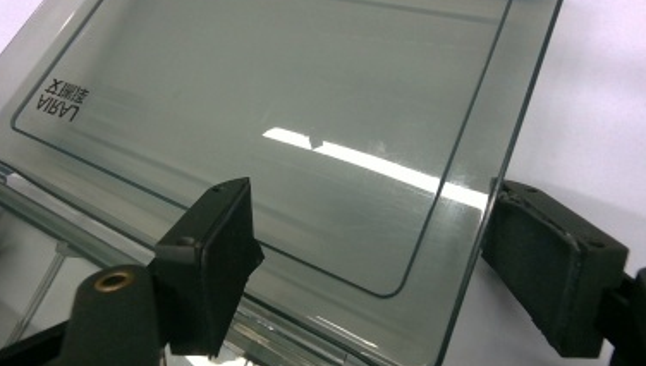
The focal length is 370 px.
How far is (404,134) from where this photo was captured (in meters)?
0.126

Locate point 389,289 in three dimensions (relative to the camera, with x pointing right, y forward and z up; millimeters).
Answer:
(20, 112, -32)

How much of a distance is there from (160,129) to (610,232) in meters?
0.163

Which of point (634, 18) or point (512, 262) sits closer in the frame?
point (512, 262)

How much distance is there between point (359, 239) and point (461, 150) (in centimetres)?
4.3

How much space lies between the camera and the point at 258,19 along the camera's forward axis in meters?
0.161

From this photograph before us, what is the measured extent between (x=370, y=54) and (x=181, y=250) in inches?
4.12

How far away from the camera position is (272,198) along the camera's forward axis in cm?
13.3

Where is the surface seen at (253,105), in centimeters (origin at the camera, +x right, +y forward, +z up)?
(-2.7, 14.8, 3.0)

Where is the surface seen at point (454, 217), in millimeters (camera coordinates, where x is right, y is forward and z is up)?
(40, 113, -10)

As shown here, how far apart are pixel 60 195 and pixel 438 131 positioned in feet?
0.523

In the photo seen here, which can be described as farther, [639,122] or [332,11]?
[332,11]

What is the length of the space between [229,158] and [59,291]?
8.8 centimetres

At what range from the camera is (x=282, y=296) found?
0.400 ft

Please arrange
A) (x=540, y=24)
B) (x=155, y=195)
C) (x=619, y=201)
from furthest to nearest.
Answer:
(x=155, y=195) > (x=540, y=24) > (x=619, y=201)

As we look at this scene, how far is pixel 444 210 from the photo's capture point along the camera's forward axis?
0.114 metres

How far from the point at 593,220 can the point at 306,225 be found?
0.280ft

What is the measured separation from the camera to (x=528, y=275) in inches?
2.94

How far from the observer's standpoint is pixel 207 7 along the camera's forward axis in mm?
173

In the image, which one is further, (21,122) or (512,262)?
(21,122)

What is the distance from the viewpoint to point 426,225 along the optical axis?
4.51 inches

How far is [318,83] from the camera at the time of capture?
0.142 m

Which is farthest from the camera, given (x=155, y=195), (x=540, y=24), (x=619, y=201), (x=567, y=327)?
(x=155, y=195)
